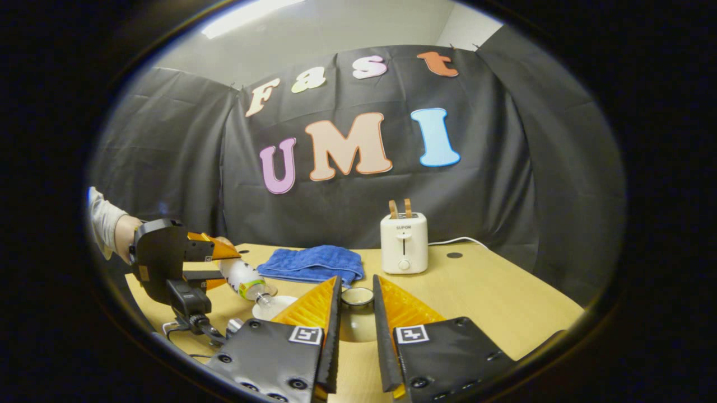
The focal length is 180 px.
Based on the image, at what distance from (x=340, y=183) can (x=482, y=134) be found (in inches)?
25.72

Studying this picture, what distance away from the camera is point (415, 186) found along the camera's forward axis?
0.697m

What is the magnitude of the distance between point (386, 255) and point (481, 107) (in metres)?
0.769

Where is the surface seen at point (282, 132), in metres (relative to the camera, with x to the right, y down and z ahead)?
(-0.436, -0.465, 0.860)

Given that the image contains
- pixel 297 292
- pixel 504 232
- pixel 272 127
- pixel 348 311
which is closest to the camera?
pixel 348 311

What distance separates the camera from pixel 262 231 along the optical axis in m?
0.895

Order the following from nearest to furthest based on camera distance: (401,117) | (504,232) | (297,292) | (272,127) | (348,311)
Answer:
(348,311)
(297,292)
(504,232)
(401,117)
(272,127)

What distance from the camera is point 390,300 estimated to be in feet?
0.332

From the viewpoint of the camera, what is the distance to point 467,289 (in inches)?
11.86

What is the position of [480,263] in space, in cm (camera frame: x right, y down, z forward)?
(34.4, 18.9, 40.7)

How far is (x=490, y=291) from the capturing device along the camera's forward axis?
10.23 inches

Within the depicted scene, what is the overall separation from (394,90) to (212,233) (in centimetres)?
140.9

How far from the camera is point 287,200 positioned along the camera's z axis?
86.4 centimetres

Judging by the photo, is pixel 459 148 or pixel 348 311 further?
pixel 459 148

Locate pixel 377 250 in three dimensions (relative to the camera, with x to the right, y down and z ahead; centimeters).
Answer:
(7.1, 20.4, 69.7)

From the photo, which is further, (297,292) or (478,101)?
(478,101)

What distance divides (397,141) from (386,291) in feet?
2.360

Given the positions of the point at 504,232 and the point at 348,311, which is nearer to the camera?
the point at 348,311

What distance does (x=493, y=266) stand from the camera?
367mm

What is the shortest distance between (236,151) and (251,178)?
0.281 metres

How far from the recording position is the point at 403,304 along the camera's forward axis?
94 mm

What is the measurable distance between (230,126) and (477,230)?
1655 mm

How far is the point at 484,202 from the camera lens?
0.562 meters
